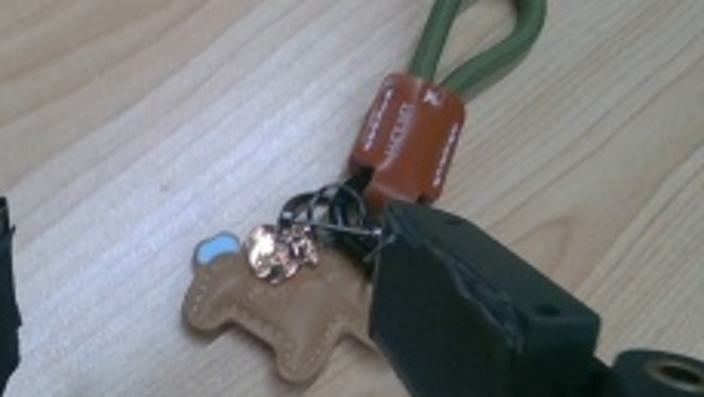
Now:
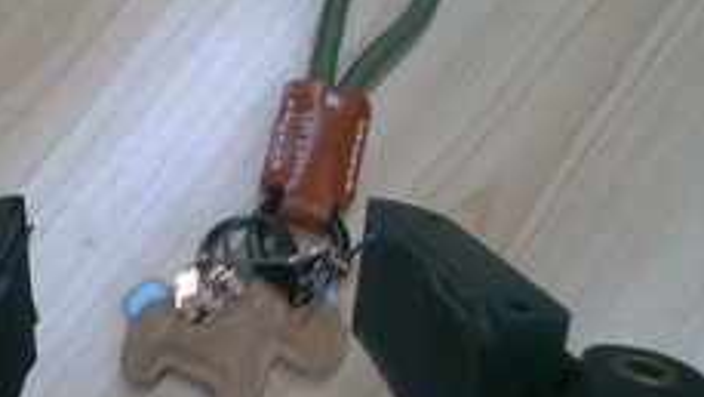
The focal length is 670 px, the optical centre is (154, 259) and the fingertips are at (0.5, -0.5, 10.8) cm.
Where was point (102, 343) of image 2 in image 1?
[166, 286]
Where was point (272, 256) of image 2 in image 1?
[355, 228]
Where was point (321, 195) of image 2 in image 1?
[408, 185]
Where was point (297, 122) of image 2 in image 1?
[394, 111]
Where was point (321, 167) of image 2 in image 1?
[412, 158]
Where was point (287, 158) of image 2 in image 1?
[380, 142]
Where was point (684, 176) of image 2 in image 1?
out of view
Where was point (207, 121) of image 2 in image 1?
[300, 100]
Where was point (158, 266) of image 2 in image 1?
[236, 221]
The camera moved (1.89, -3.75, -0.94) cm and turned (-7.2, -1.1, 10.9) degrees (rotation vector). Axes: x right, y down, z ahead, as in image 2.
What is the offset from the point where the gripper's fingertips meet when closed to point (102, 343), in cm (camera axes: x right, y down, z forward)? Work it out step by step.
Same point in image 1: (166, 286)
Lens distortion: small
With the camera's turn undone = (166, 286) rotated by (7.2, 1.1, -10.9) degrees = (176, 198)
Parallax in y = 198 - 343 = -145 px
Pixels from centre = 198 - 259 = -61 px
Depth = (focal length × move down - pixels from centre × move ahead) / parallax = (670 × (-3.75) - (-61) × (-0.94)) / (-145) = (-2512.5 - 57.34) / (-145) = -2569.84 / (-145) = 17.7 cm
Right of the camera = (x - centre x) × depth / focal length = (102 - 154) × 17.7 / 670 = -1.4 cm
Down from the camera = (y - centre y) × depth / focal length = (343 - 259) × 17.7 / 670 = 2.2 cm
Offset = (right, down, depth) - fingertips = (-1.4, 2.2, 17.7) - (0.5, -0.5, 10.8) = (-1.9, 2.7, 6.9) cm
Between the fingers? no
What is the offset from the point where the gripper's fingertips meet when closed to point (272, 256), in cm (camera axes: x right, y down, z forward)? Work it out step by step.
Same point in image 1: (355, 228)
Lens distortion: small
With the camera's turn undone = (355, 228) rotated by (7.2, 1.1, -10.9) degrees = (355, 103)
Parallax in y = 103 - 256 = -153 px
Pixels from centre = 103 - 259 = -156 px
Depth = (focal length × move down - pixels from centre × move ahead) / parallax = (670 × (-3.75) - (-156) × (-0.94)) / (-153) = (-2512.5 - 146.64) / (-153) = -2659.14 / (-153) = 17.4 cm
Right of the camera = (x - centre x) × depth / focal length = (272 - 154) × 17.4 / 670 = 3.1 cm
Down from the camera = (y - centre y) × depth / focal length = (256 - 259) × 17.4 / 670 = -0.1 cm
Offset = (right, down, depth) - fingertips = (3.1, -0.1, 17.4) - (0.5, -0.5, 10.8) = (2.6, 0.4, 6.6) cm
Between the fingers? no
